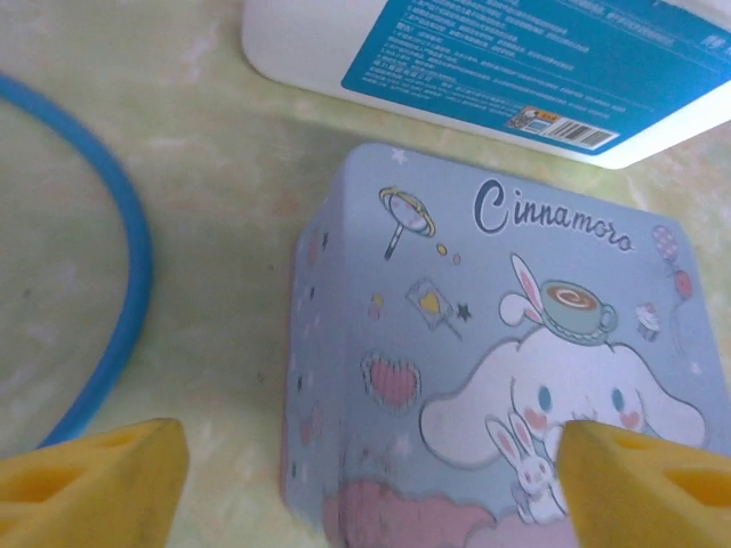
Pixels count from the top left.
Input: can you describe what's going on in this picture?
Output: a pale blue box with a cartoon white long-eared character and the word cinnamoroll partly visible sits on a mottled, marble-look surface. behind it is a white container with a blue label, and a blue cable or tube curves along the left. two blurry yellow gripper fingers poke in at the bottom corners.
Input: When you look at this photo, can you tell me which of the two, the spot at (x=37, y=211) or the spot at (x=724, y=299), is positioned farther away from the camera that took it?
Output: The spot at (x=724, y=299).
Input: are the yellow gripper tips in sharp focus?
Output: no, they're blurry
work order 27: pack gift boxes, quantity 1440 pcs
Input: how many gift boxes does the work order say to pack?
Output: it says to pack 1440 pcs.
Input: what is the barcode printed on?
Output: it's on the blue label of the white container behind the cartoon box.
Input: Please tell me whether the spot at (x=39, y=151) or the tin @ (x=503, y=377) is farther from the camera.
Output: The spot at (x=39, y=151).
